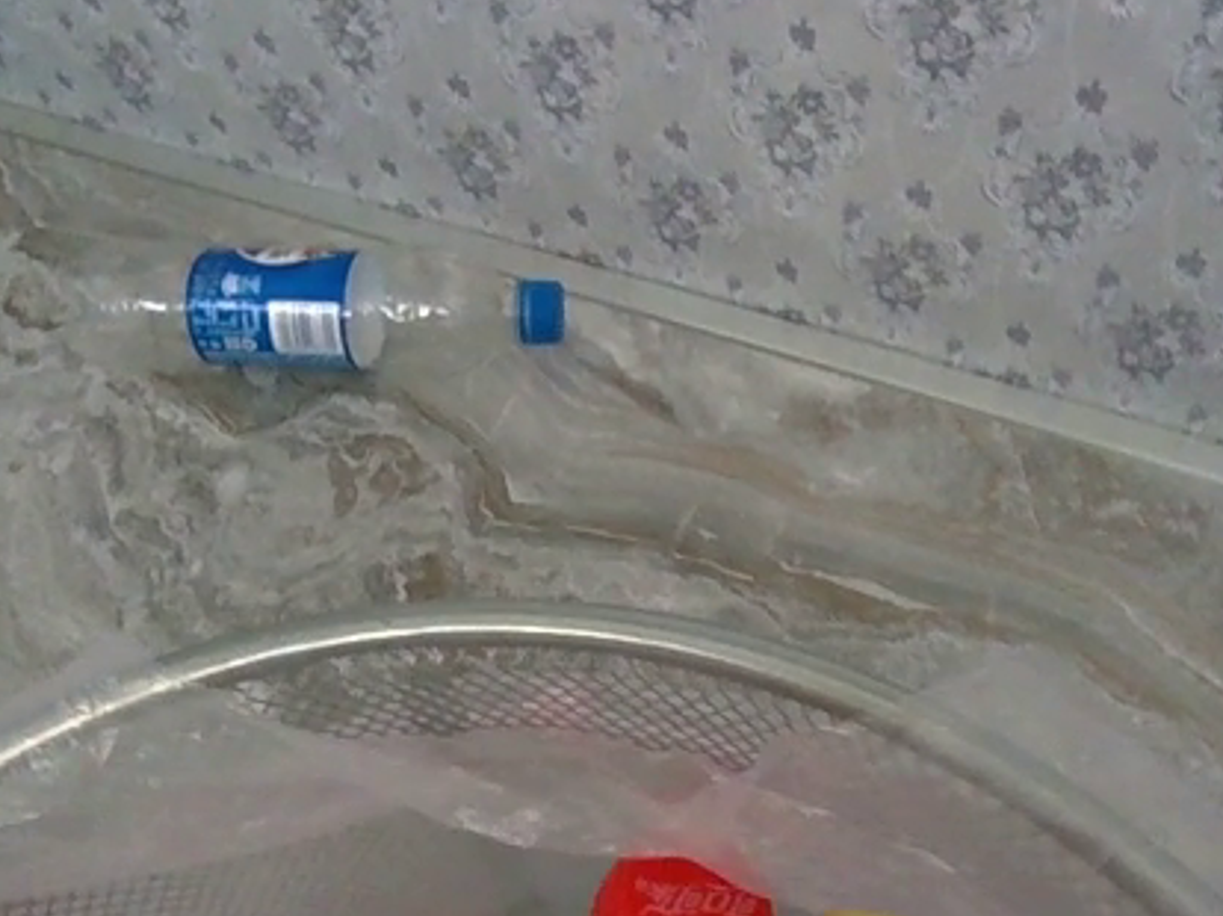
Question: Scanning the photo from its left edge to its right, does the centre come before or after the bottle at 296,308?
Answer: After

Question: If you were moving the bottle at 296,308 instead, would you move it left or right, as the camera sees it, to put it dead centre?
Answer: Right

